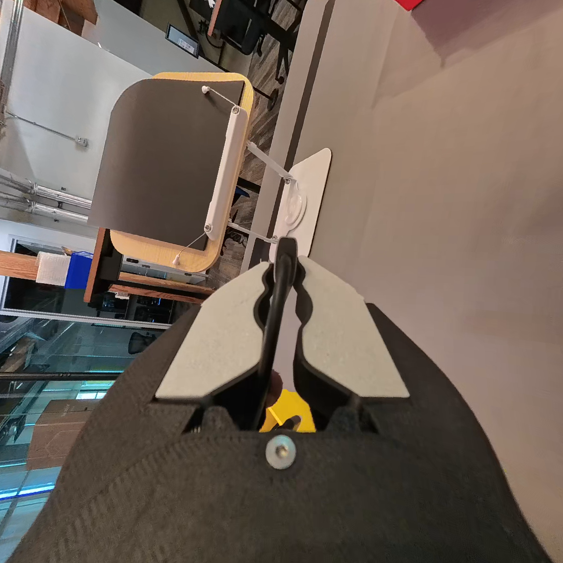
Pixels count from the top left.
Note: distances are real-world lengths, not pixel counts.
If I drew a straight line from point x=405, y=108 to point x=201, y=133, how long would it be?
Measured point to point, point x=405, y=108 and point x=201, y=133 are 314 mm apart.
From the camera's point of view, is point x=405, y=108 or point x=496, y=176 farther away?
Comparing point x=496, y=176 with point x=405, y=108, the object at greater depth is point x=405, y=108.
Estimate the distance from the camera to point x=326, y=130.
The picture puts point x=326, y=130 at a depth of 484 mm.
